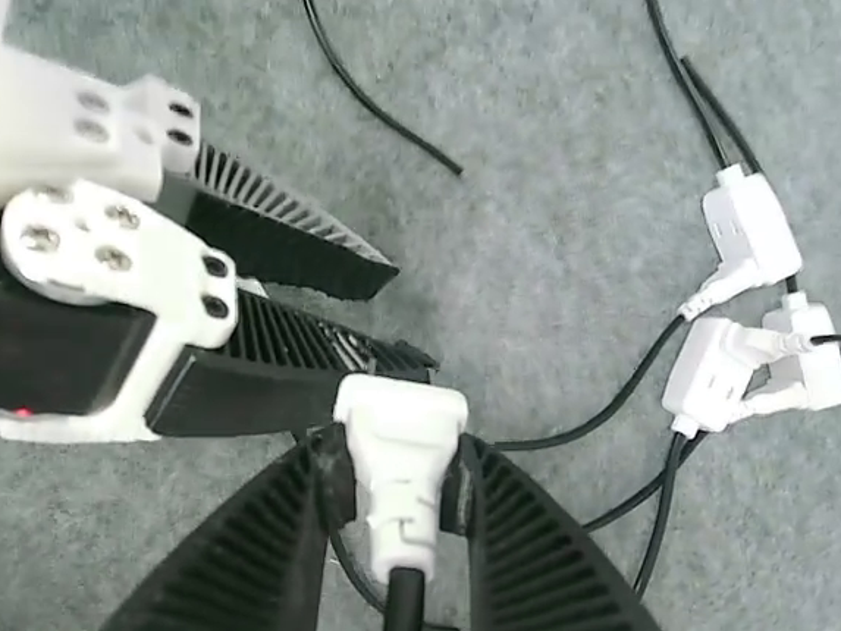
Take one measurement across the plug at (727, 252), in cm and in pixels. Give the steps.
Physical size ≈ 5.1 cm
Opposite edges: (704, 199), (744, 291)
Size in the image = √((744 − 704)² + (291 − 199)²) = 100 px
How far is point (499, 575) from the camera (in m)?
0.096
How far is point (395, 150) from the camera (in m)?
0.280
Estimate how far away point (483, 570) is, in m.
0.098
